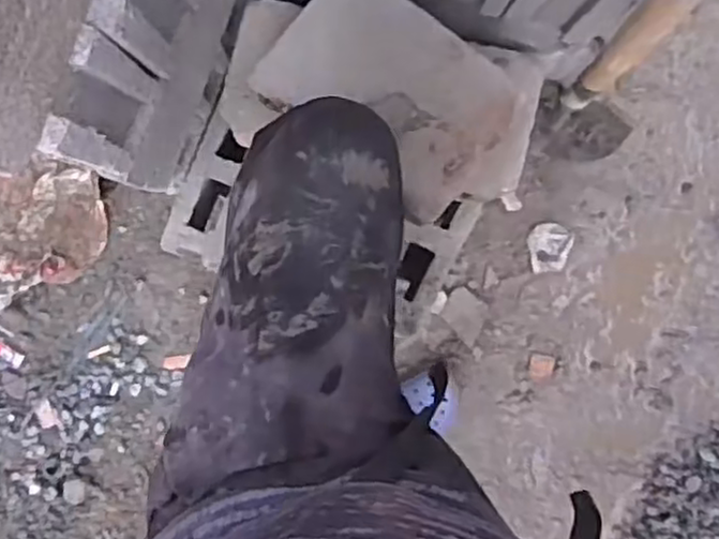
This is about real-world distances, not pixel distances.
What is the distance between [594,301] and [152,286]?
839mm

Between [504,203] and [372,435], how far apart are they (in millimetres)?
952

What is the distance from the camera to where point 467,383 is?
1.47m

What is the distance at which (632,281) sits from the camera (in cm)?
148.5

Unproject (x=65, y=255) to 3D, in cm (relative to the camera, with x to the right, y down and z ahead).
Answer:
(-55.6, -2.7, 136.5)

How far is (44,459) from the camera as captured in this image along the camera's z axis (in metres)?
1.36

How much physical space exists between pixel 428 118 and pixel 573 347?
763 mm

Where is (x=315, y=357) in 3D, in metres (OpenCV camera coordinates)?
(-0.036, 0.066, 0.586)

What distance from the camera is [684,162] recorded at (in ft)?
4.84

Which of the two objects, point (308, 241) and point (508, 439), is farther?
point (508, 439)

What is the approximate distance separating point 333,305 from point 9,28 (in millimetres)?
312

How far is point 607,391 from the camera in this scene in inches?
58.21

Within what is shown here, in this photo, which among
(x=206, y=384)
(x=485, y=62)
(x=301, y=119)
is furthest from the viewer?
(x=485, y=62)

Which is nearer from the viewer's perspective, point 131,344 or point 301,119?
point 301,119

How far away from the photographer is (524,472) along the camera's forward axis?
1474 millimetres

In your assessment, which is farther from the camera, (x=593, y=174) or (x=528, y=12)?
(x=593, y=174)

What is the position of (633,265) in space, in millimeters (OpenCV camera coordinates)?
(508, -14, 1485)

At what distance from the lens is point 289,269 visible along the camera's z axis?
59.6cm

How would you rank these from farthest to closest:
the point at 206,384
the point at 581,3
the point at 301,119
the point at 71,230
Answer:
the point at 71,230, the point at 581,3, the point at 301,119, the point at 206,384

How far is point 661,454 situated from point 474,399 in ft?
1.13

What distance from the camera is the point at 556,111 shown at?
1336 millimetres

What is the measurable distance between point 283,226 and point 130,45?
18.7 cm

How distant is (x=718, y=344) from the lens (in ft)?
4.87
